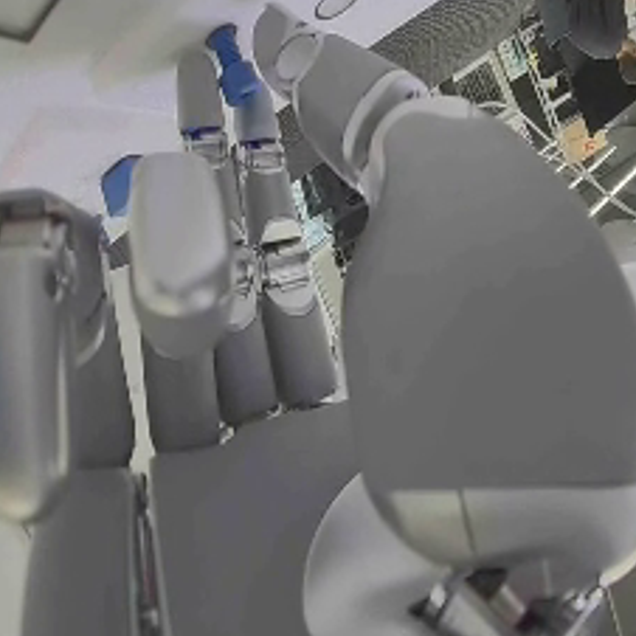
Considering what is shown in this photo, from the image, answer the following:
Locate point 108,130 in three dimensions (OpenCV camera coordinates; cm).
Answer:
(-8.5, -5.4, 13.1)

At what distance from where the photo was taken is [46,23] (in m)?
0.067

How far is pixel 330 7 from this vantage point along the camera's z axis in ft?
0.436

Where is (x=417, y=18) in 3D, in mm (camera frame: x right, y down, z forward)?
(64, -149, 203)

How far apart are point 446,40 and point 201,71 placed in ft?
0.906

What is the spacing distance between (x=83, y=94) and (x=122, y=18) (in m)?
0.033

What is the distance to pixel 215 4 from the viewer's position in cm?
9.5

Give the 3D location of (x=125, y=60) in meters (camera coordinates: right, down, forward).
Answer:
(-0.062, -0.060, 0.098)

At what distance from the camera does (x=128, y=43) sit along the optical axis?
91mm

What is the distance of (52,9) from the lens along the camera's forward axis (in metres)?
0.064

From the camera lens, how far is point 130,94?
117mm

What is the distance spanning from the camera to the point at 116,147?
0.487 ft

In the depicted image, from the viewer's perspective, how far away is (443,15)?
0.224 m

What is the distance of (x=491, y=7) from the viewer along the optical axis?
269 millimetres
